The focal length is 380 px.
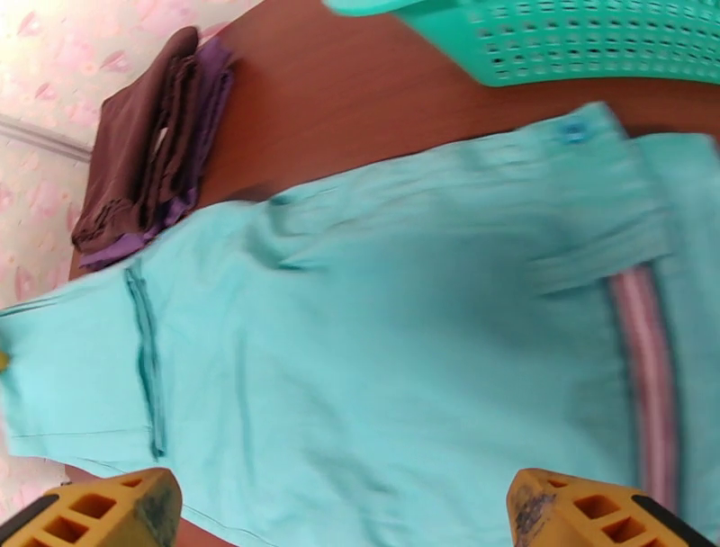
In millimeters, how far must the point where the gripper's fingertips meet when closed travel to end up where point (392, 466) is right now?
97

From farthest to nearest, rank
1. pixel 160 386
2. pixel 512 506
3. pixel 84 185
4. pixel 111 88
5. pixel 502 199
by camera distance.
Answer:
pixel 84 185, pixel 111 88, pixel 160 386, pixel 502 199, pixel 512 506

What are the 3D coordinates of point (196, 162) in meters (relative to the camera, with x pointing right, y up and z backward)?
(-0.143, 0.125, -0.309)

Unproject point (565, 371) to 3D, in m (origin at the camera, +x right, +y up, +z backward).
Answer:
(0.093, -0.031, -0.143)

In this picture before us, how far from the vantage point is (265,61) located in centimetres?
30.8

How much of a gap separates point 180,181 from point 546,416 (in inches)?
12.50

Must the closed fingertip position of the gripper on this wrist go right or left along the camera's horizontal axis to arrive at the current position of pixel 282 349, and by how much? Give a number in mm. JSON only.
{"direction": "left", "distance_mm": 44}

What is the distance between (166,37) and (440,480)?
2.002 feet

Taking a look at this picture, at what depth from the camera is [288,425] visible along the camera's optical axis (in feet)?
0.700

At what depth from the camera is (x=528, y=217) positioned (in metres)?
0.158

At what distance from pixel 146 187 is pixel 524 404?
1.056 feet

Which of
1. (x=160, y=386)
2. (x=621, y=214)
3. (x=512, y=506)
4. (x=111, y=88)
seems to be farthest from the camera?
(x=111, y=88)

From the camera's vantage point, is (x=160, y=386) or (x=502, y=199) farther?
(x=160, y=386)

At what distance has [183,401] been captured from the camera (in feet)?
0.893

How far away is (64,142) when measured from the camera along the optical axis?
0.573 meters

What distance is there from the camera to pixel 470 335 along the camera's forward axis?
0.167m

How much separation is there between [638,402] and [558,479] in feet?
0.264

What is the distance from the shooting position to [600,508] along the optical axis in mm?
66

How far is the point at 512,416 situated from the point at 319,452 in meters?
0.107

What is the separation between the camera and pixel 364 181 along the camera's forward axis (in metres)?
0.214

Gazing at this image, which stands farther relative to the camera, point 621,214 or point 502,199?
point 502,199

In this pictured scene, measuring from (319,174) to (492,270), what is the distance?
132 millimetres

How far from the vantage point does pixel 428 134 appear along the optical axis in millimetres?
199

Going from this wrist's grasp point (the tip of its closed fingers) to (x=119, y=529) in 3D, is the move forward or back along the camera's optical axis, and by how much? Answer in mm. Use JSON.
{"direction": "back", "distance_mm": 35}

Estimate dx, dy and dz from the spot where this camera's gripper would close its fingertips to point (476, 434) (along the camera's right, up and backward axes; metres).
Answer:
(0.054, -0.013, -0.069)

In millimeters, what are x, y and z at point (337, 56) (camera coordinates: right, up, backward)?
(-12, 192, -253)

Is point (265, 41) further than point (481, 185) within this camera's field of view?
Yes
